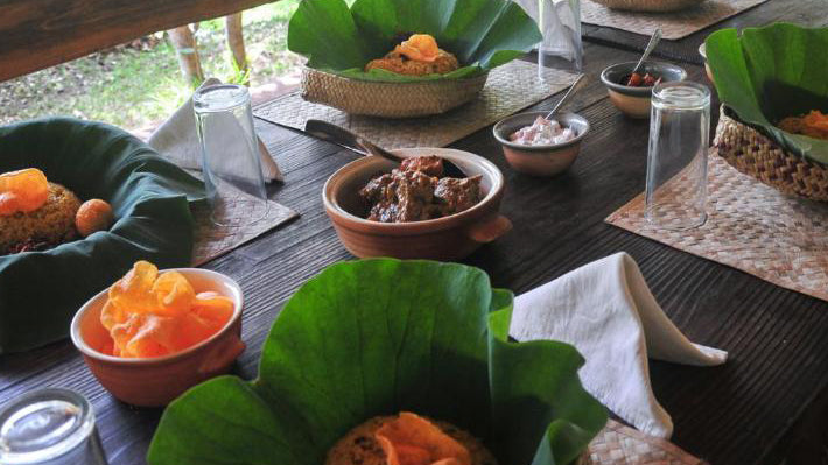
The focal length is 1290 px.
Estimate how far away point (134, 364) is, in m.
1.017
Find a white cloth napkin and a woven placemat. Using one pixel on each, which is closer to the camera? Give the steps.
White cloth napkin: pixel (612, 336), depth ≈ 106.6 cm
Woven placemat: pixel (809, 232), depth ≈ 128.6 cm
Comparison: 106.6 < 128.6
Answer: white cloth napkin
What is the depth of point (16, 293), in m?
1.134
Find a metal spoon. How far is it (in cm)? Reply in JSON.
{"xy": [366, 143], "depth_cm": 134.5}
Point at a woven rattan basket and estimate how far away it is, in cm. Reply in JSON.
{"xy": [805, 171], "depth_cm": 129.5}
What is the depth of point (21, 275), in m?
1.140
